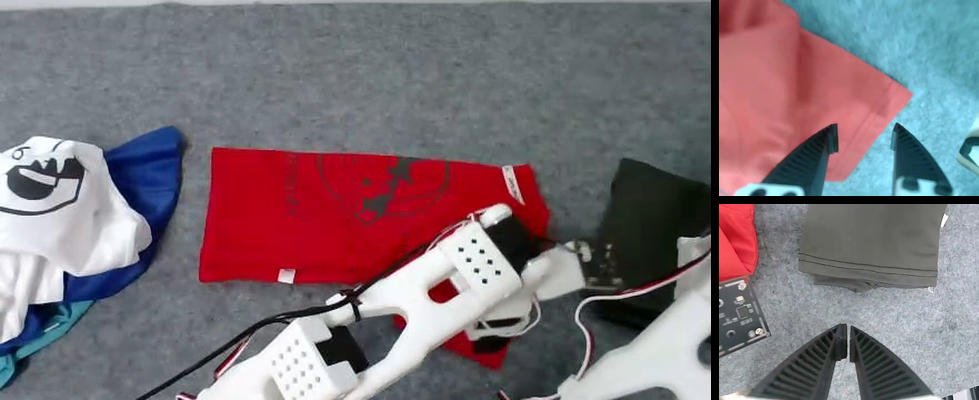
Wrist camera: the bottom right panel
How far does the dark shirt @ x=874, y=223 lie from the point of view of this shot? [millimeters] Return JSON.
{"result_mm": 249}

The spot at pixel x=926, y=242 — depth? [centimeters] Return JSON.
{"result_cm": 24.8}

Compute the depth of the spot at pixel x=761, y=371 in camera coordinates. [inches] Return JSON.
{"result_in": 11.0}

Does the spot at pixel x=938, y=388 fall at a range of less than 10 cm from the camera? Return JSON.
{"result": false}

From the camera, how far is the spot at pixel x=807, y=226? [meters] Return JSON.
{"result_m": 0.238}

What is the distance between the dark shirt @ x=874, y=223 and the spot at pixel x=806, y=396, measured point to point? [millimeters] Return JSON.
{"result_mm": 210}

